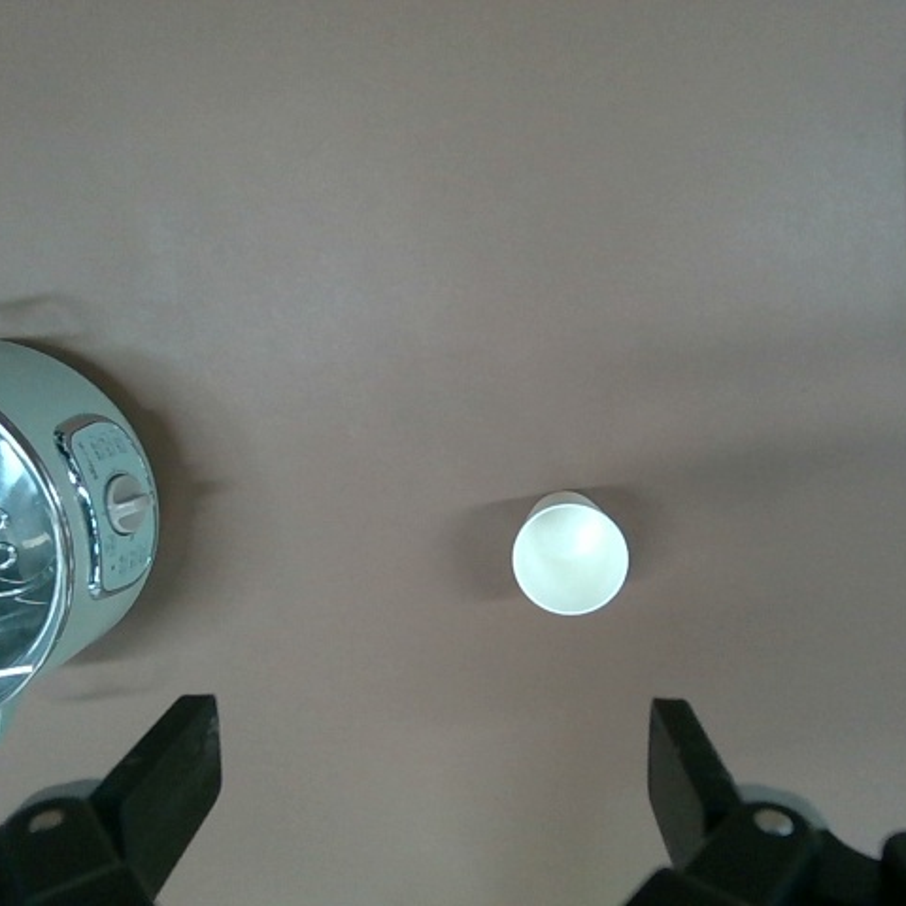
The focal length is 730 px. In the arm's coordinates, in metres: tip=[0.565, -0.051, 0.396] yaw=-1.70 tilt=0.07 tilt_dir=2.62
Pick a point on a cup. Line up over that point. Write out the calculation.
Cup: at (572, 552)
Going straight down, the gripper lands at: (479, 464)
Gap right in the picture ≈ 0.064 m
Gap up in the picture ≈ -0.051 m
Picture right, in the arm's axes = (cos(yaw), sin(yaw)) = (cos(-1.70), sin(-1.70)) = (-0.129, -0.992)
Picture up, in the arm's axes = (-sin(yaw), cos(yaw)) = (0.992, -0.129)
Move = gap right × picture right + gap up × picture up = 0.064 × (-0.129, -0.992) + (-0.051) × (0.992, -0.129) = (-0.059, -0.057) m
Goal = tip + move = (0.565, -0.051) + (-0.059, -0.057) = (0.506, -0.108) m
Length of the move = √((-0.059)² + (-0.057)²) = 0.082 m
Lined up already (within 0.02 m)? 0.082 ≥ 0.02, so no
